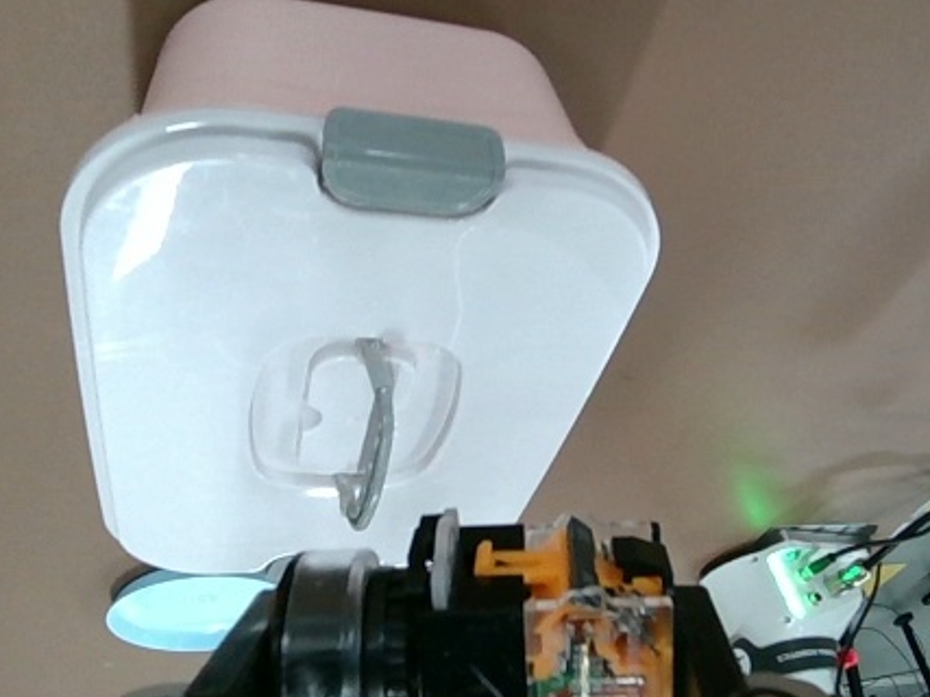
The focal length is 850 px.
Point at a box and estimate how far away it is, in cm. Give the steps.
Position in the image: (207, 332)
Endpoints: (71, 292), (654, 261)
Span in the image = sqrt((654 - 71)**2 + (292 - 261)**2) = 584 px
Physical span ~ 23.1 cm
Distance from the camera = focal length * physical span / span in the image = 850 * 23.1 / 584 = 33.6 cm
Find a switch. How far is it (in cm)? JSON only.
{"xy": [565, 663], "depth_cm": 12.8}
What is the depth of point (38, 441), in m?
0.616
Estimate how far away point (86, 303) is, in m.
0.318
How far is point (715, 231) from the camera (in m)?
0.584
